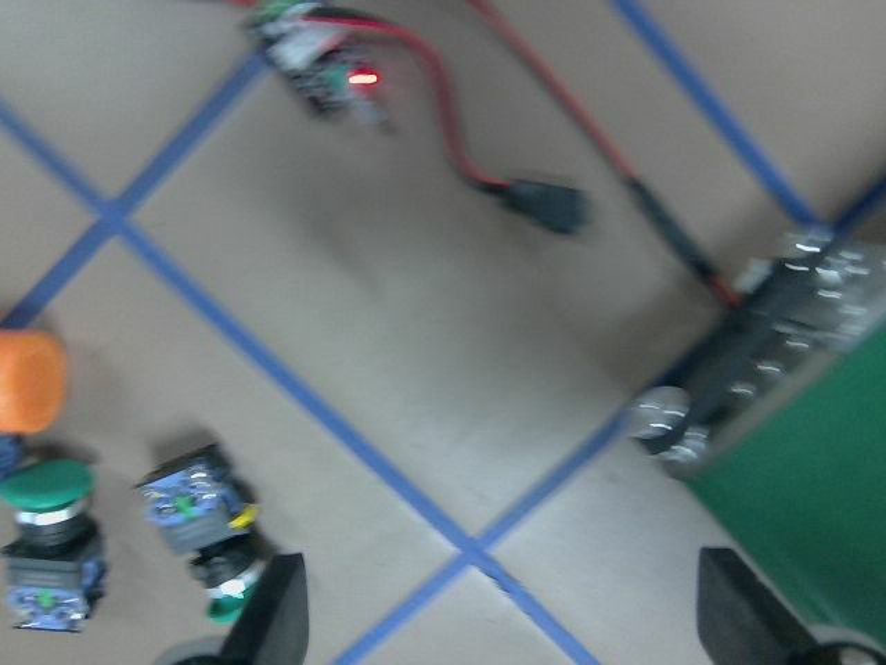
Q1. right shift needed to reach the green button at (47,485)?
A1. no

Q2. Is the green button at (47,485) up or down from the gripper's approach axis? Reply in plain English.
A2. Go down.

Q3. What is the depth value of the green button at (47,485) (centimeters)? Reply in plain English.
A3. Around 29.7 cm.

